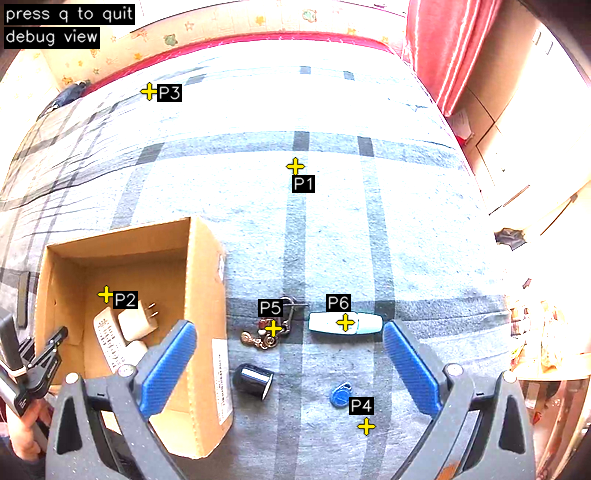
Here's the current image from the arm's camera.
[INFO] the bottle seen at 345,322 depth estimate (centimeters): 24.8
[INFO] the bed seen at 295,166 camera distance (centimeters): 34.7
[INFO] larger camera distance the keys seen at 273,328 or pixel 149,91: pixel 149,91
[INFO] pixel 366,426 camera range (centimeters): 21.7
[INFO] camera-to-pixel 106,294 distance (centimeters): 27.6
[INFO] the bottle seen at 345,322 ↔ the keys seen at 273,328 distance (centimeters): 8.7
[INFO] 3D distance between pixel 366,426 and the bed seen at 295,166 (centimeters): 39.4
